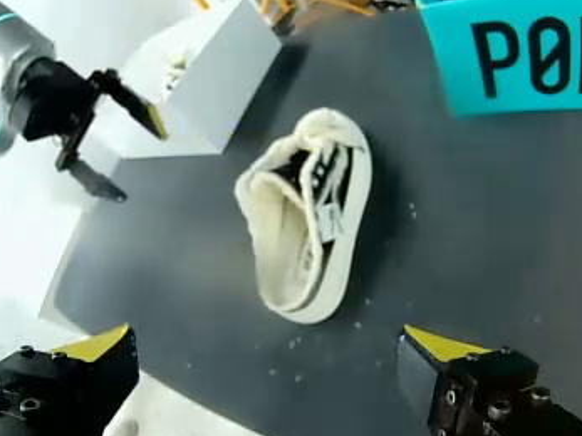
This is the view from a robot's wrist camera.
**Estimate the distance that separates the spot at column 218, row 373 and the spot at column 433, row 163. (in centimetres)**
Around 34.1cm

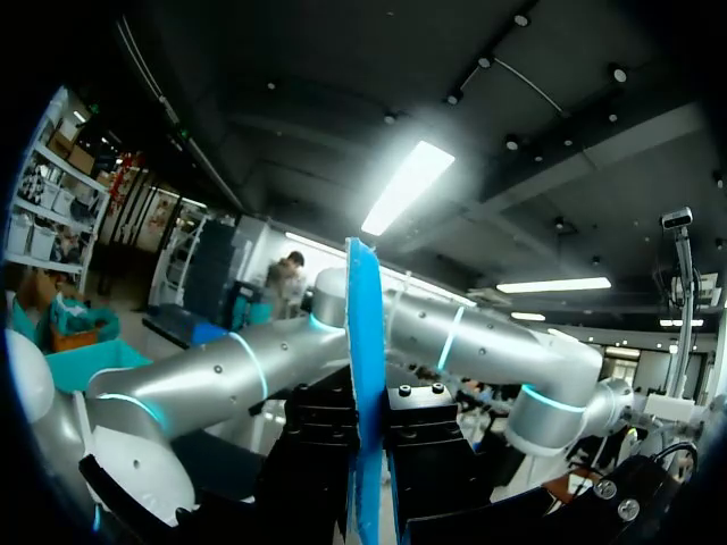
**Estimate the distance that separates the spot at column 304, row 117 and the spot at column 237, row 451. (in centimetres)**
Around 314.4cm

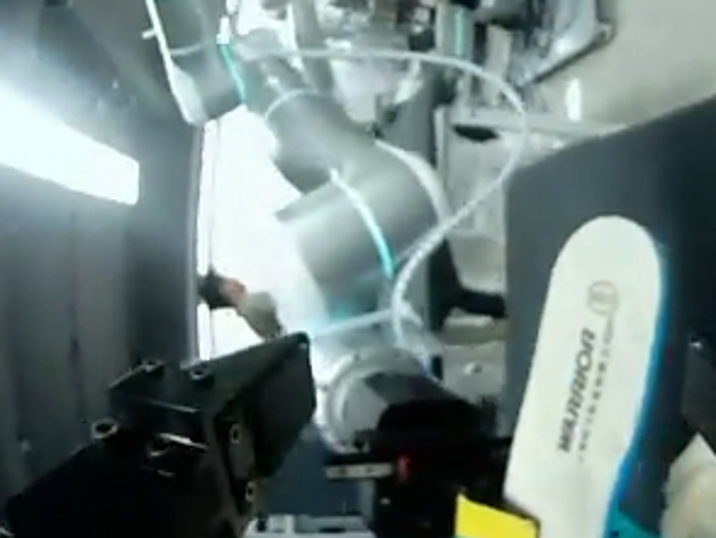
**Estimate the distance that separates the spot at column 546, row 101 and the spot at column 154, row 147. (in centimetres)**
Around 430.4cm

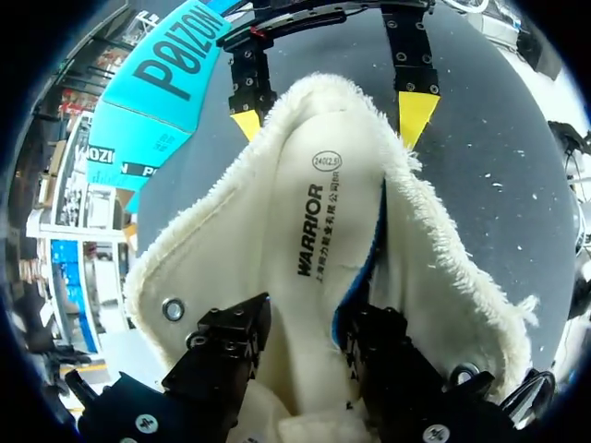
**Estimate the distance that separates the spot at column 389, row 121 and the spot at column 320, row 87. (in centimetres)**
Around 5.3cm

